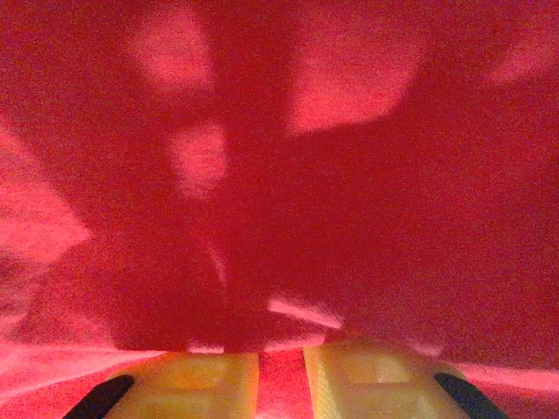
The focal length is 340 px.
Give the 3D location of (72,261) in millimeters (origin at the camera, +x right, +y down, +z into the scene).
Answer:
(-44, 11, 71)

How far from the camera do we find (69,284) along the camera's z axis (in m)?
0.074

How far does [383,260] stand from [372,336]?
2.0 centimetres

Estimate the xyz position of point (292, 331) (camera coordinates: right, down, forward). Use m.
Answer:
(0.003, 0.027, 0.075)

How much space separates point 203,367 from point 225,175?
4.0cm

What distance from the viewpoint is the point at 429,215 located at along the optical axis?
6.5 cm

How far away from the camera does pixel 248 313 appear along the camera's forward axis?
0.243ft

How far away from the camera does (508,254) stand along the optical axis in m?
0.070

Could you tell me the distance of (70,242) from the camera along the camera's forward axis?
0.069 meters

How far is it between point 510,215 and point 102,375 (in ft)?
0.334

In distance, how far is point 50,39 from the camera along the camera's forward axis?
0.162 feet

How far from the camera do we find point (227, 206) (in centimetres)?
6.4

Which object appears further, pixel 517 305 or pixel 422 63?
pixel 517 305

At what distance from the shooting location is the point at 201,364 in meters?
0.071

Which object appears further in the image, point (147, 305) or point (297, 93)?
point (147, 305)

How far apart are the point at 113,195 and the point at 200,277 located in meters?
0.023

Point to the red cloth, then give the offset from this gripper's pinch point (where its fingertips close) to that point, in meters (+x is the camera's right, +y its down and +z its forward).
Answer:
(279,175), offset (-0.001, -0.042, -0.033)
